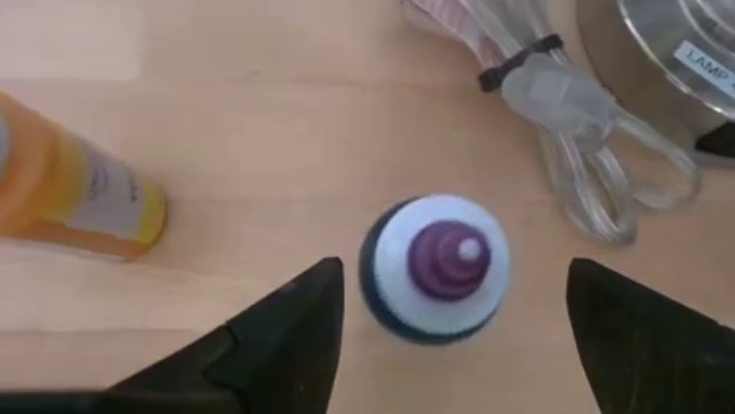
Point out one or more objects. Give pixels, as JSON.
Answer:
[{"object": "bundled clear cable", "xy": [548, 83]}]

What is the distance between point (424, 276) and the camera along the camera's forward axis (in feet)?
0.312

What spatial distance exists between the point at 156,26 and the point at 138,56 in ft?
0.045

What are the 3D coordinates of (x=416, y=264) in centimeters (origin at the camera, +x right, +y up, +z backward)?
(0.9, -1.1, -9.6)

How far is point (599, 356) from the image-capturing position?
0.317 ft

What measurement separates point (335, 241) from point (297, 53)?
7.5cm

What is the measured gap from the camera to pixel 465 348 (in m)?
0.184

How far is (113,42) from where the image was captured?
0.670ft

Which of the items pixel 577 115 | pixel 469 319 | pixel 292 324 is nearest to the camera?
pixel 292 324

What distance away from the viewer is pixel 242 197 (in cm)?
19.6

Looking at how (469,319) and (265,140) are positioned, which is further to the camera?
(265,140)

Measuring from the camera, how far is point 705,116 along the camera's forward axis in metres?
0.172

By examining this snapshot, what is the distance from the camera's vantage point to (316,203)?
0.193 meters

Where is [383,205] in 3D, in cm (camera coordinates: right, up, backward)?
(0.6, 0.1, -19.0)

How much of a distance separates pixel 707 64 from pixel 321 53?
0.466ft

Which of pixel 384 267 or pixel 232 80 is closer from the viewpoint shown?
pixel 384 267

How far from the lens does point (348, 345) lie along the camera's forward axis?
0.186 metres

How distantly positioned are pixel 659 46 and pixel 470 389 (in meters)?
0.140
